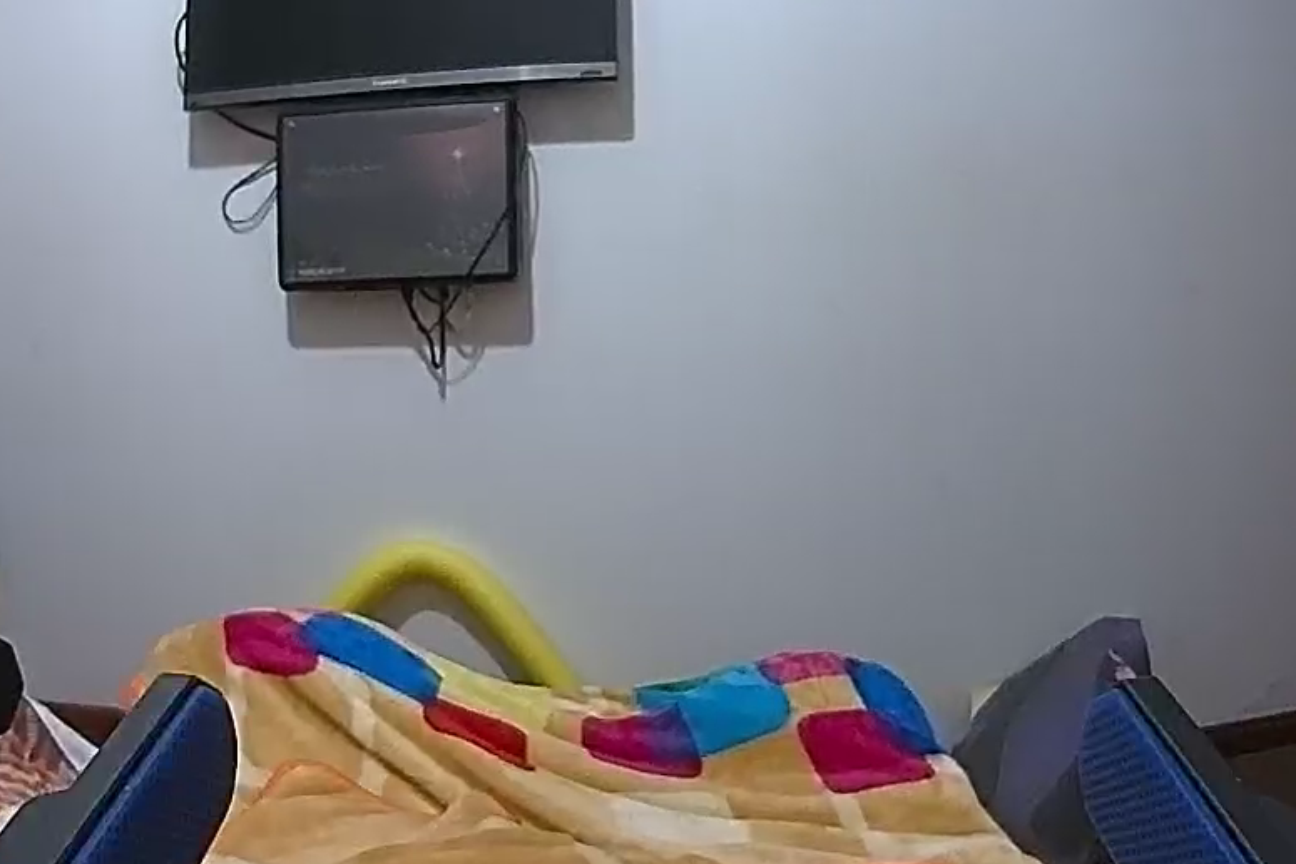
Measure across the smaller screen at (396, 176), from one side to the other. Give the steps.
Actual size ≈ 28.2 cm
Edges: (394, 107), (401, 284)
Size in the image = √((401 − 394)² + (284 − 107)²) = 177 px
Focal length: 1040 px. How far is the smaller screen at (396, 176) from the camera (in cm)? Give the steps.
Distance from the camera = focal length × actual size ÷ size in the image = 1040 × 28.2 ÷ 177 = 165.7 cm
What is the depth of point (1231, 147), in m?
1.630
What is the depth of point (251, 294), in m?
1.659
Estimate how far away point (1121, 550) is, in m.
1.717
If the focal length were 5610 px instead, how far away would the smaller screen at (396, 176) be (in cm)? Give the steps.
Distance from the camera = focal length × actual size ÷ size in the image = 5610 × 28.2 ÷ 177 = 893.8 cm
